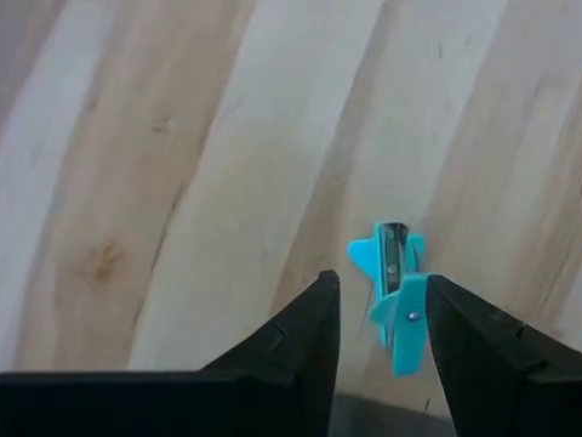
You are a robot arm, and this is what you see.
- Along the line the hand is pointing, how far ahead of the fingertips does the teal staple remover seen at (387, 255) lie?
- 3.8 centimetres
